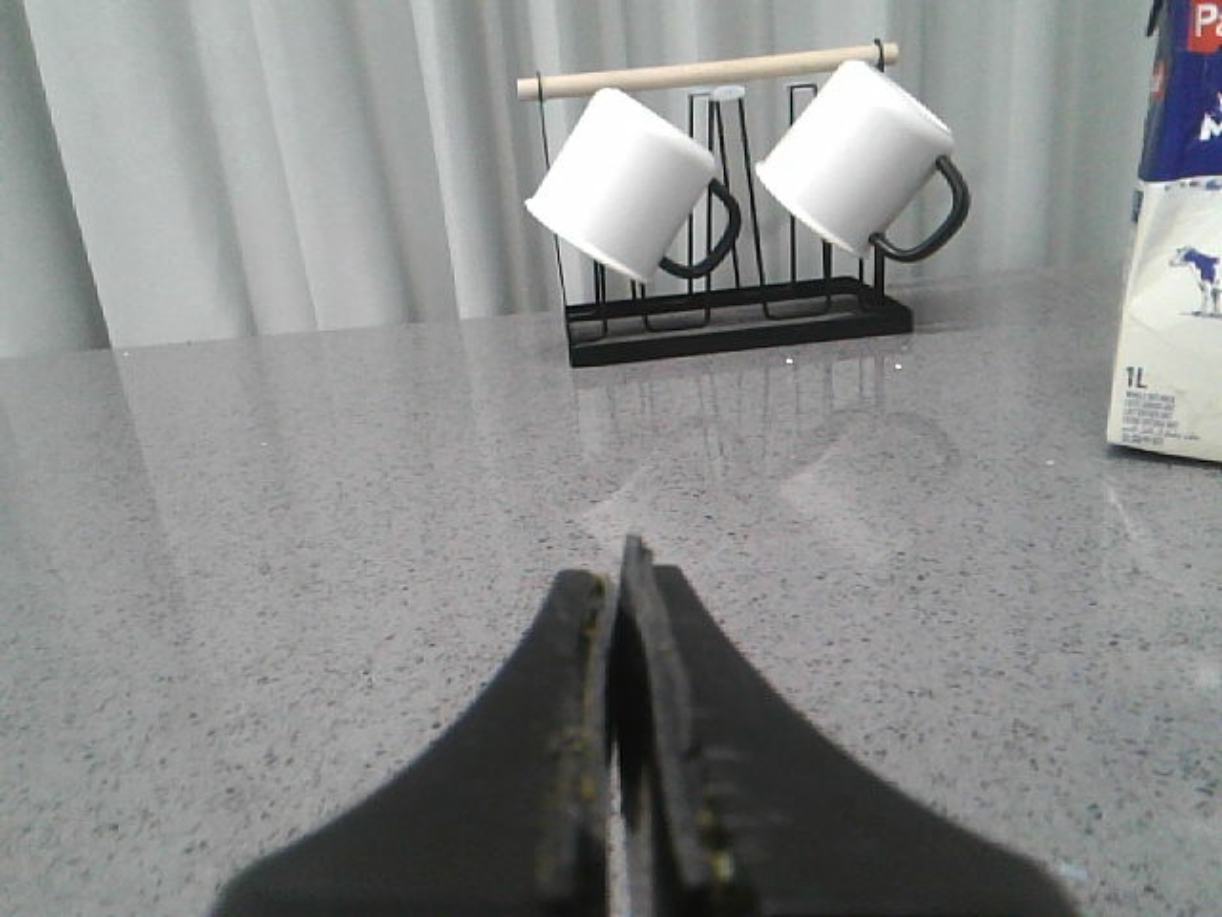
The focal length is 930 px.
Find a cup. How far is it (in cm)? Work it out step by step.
Location: (625, 180)
Edge pixels: (603, 262), (685, 136)
Apparent size = √((685 - 603)² + (262 - 136)²) = 150 px
Physical size ≈ 8.5 cm
Distance = focal length · physical size / apparent size = 930 · 8.5 / 150 = 52.7 cm
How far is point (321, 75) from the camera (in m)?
0.72
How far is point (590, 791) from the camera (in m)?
0.07
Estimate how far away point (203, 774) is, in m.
0.26
